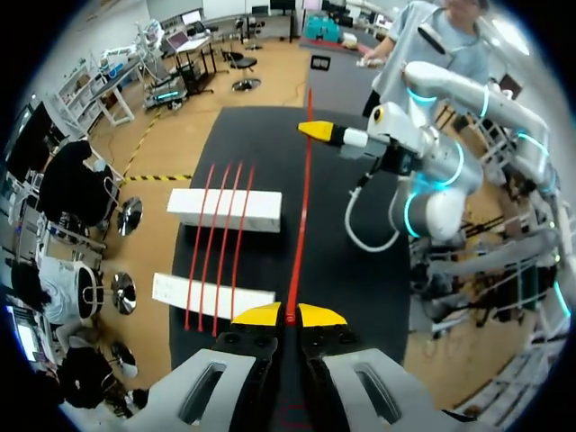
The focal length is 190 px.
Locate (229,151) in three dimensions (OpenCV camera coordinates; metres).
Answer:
(-0.210, -0.239, 0.589)

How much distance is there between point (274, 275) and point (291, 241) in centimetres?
9.9

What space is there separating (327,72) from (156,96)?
2.181 m

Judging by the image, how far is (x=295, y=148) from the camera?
603 millimetres

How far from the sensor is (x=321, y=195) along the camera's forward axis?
21.60 inches

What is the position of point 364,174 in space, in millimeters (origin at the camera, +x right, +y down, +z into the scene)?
(237, -160, 586)

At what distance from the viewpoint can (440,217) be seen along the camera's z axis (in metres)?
0.267

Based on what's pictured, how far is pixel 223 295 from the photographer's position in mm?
341

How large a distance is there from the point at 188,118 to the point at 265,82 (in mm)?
1073

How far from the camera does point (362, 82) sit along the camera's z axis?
3.971 feet

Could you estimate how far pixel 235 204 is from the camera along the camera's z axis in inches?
15.98

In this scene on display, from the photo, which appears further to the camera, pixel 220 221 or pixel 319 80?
pixel 319 80

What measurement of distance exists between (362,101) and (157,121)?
2.382 metres

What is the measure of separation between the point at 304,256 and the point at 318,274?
0.198 feet

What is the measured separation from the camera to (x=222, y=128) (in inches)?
24.73

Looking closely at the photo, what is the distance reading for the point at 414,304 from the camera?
1.017m

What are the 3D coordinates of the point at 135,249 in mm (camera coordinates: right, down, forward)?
(-1330, 231, 1203)

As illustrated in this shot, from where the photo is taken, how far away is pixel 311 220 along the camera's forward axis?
1.709 feet

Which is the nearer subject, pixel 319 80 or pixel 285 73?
pixel 319 80

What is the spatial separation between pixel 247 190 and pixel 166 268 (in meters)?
1.214

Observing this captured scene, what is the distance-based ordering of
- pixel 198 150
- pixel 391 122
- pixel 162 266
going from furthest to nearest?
pixel 198 150, pixel 162 266, pixel 391 122

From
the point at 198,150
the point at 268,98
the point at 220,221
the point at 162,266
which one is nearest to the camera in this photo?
the point at 220,221

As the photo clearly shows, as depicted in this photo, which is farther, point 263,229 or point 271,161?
point 271,161
